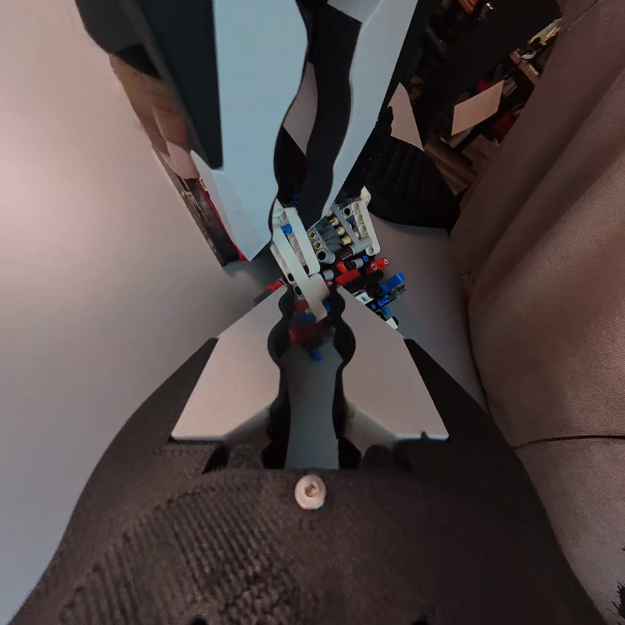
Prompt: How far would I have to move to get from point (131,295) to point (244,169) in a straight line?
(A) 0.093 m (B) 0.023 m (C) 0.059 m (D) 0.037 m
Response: (A) 0.093 m

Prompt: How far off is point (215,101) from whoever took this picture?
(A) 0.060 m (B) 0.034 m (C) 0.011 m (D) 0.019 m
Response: (A) 0.060 m

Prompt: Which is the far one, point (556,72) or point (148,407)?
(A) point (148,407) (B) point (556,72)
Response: (B) point (556,72)

